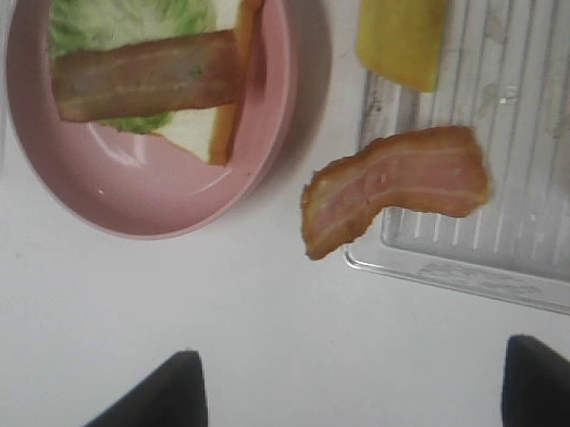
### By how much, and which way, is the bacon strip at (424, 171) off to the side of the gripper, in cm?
4.6 centimetres to the right

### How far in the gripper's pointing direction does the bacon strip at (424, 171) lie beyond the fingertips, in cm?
Approximately 17.9 centimetres

